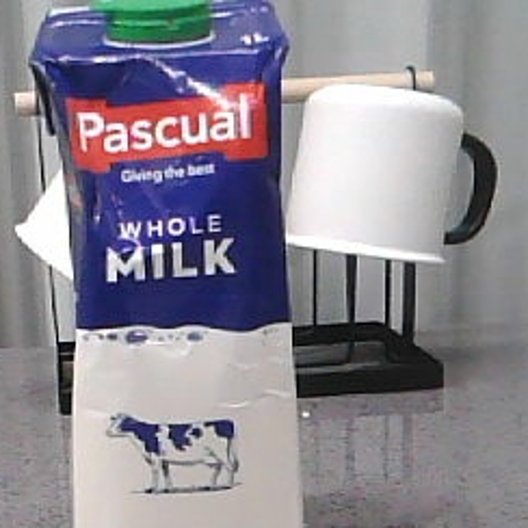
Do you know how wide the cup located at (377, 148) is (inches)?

3.4

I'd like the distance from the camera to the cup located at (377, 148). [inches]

22.0

